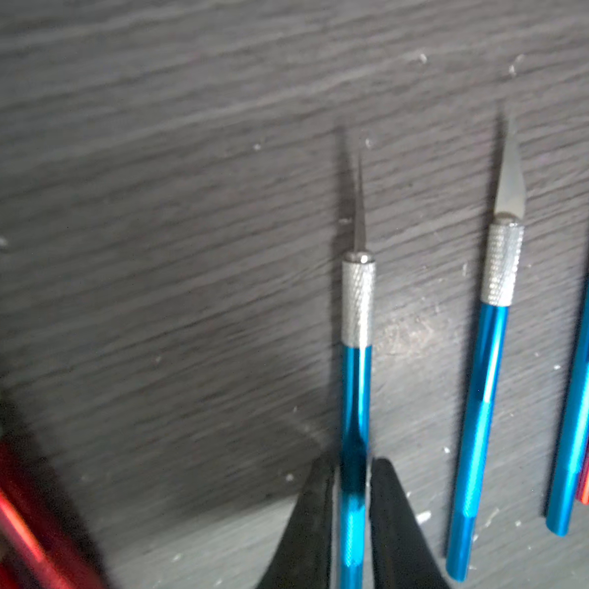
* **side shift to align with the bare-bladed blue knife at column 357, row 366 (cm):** 0.3 to the right
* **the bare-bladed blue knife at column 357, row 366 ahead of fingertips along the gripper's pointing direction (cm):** 0.5
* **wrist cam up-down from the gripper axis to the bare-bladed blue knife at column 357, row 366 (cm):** 3.4 up
